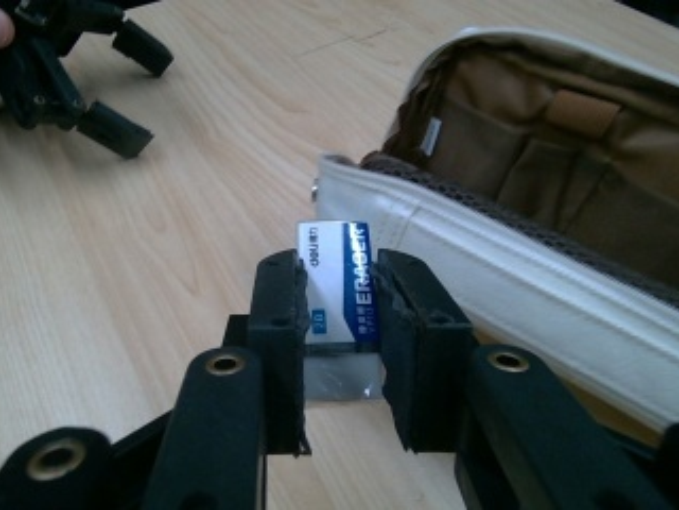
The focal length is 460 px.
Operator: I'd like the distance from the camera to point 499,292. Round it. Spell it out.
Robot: Sixteen centimetres
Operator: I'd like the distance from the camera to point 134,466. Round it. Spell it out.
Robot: Six centimetres
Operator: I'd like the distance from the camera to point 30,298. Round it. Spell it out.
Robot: Twenty-two centimetres
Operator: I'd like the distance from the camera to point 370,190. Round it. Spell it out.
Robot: Seventeen centimetres
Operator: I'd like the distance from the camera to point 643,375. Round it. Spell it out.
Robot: Fifteen centimetres
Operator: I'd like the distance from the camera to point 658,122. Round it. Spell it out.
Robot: Twenty centimetres
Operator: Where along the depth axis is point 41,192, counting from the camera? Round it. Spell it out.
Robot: Twenty-seven centimetres
